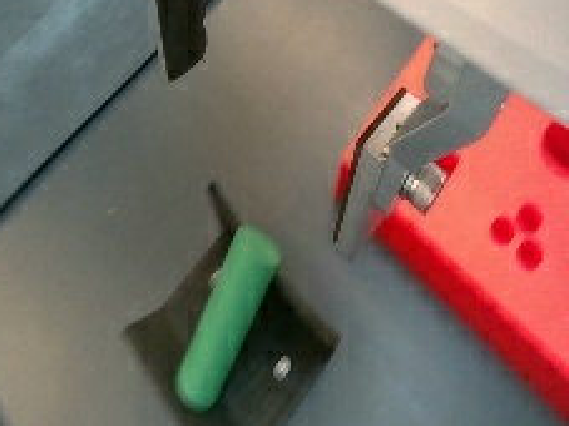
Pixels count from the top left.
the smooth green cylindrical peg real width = 3 centimeters
